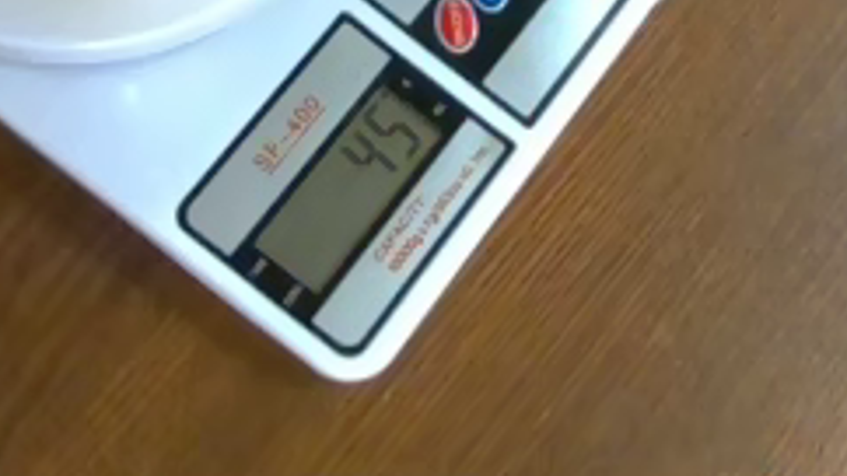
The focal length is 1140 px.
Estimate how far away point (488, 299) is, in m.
0.29
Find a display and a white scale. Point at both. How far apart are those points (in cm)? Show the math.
Display: at (334, 211), depth ≈ 27.9 cm
White scale: at (302, 82), depth ≈ 28.6 cm
Gap across the image ≈ 3.3 cm
Depth gap = 28.6 − 27.9 = 0.7 cm
Total distance = √(gap across the image² + depth gap²) = √(3.3² + 0.7²) = 3.4 cm
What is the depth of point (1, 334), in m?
0.28
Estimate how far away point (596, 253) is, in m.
0.30
